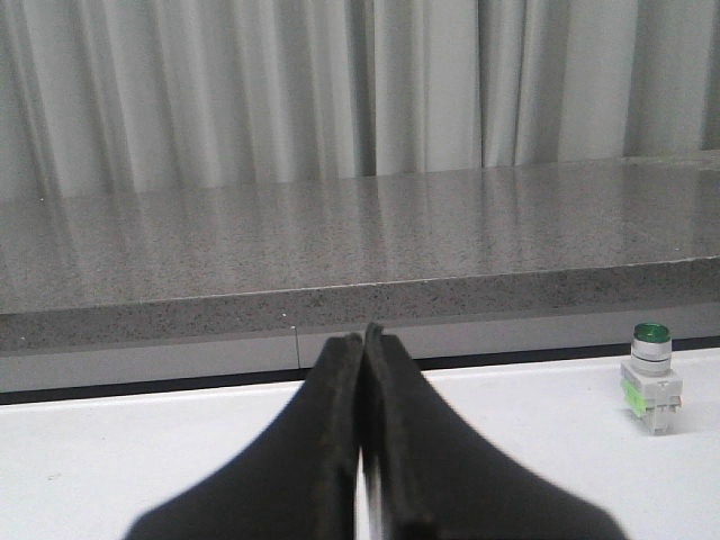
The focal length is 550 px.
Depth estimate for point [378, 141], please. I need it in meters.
1.102 m

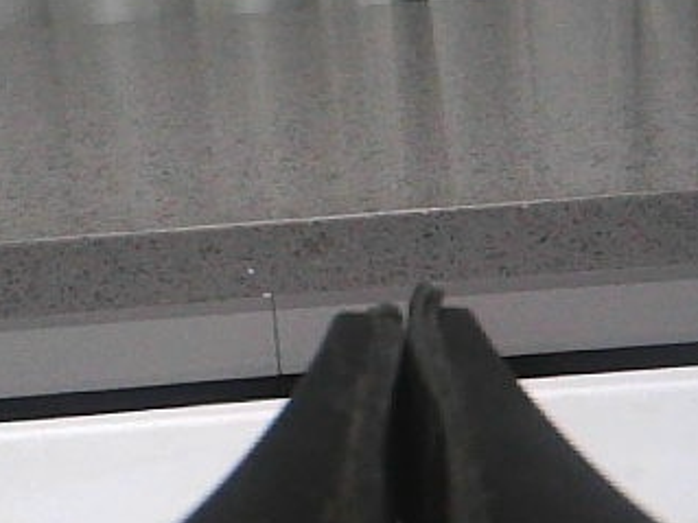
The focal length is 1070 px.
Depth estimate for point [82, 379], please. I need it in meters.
0.562 m

